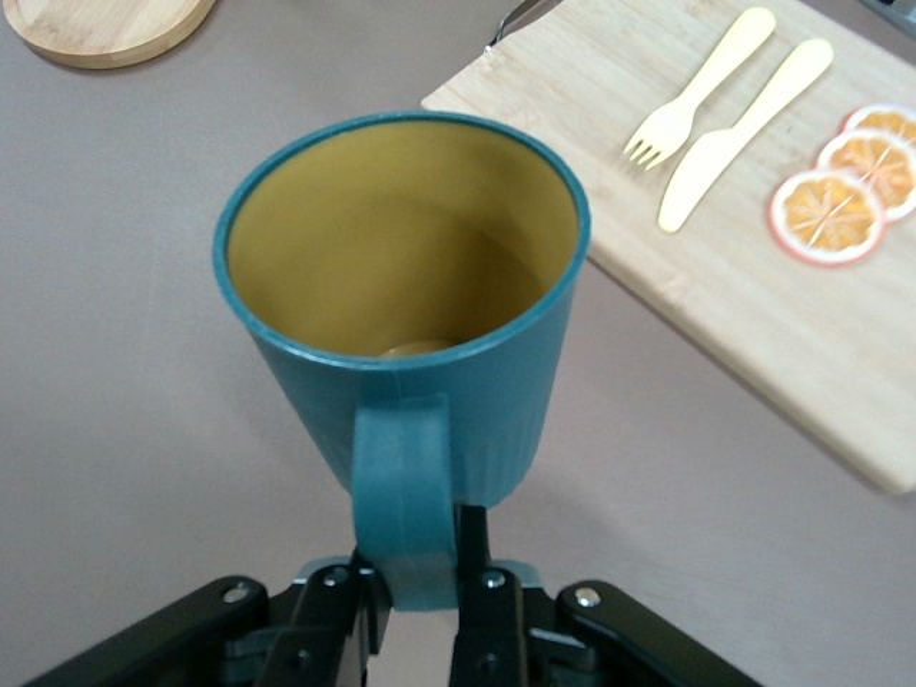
When the cup and the handle are compared by camera distance, the farther is the cup.
In reality, the handle is 18 mm wide.
